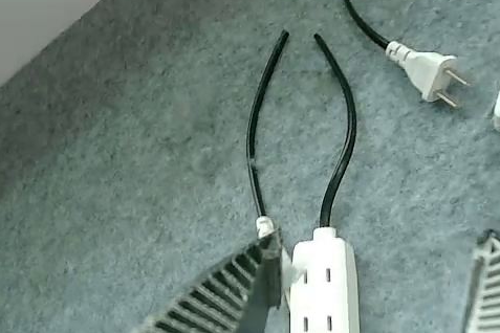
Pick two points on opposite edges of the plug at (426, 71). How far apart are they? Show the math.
True size ≈ 2.0 cm
Edges: (421, 92), (431, 52)
Apparent size = √((431 − 421)² + (92 − 52)²) = 41 px
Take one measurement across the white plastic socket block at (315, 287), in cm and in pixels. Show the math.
True size ≈ 3.2 cm
Edges: (290, 287), (356, 287)
Apparent size = 356 − 290 = 66 px
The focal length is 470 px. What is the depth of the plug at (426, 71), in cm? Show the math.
Depth = focal length × true size / apparent size = 470 × 2.0 / 41 = 22.9 cm
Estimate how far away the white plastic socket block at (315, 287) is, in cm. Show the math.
Depth = focal length × true size / apparent size = 470 × 3.2 / 66 = 22.8 cm
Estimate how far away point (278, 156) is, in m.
0.28
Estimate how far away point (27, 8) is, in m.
0.40
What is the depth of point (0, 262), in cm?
36.9
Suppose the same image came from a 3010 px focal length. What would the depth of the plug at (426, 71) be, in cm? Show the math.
Depth = focal length × true size / apparent size = 3010 × 2.0 / 41 = 146.8 cm
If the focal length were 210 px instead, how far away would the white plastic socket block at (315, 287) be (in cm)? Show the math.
Depth = focal length × true size / apparent size = 210 × 3.2 / 66 = 10.2 cm
